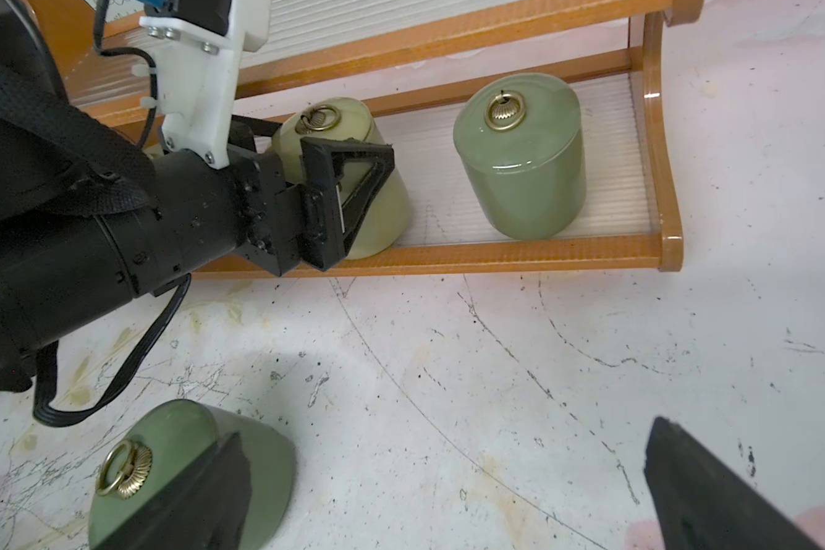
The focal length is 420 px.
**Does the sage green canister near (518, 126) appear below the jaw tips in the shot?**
no

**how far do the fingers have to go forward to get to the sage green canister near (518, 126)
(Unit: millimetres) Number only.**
161

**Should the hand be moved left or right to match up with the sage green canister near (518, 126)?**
right

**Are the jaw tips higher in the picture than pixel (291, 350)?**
no

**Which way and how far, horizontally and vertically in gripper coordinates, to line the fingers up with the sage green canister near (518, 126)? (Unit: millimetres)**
39 to the right, 27 up

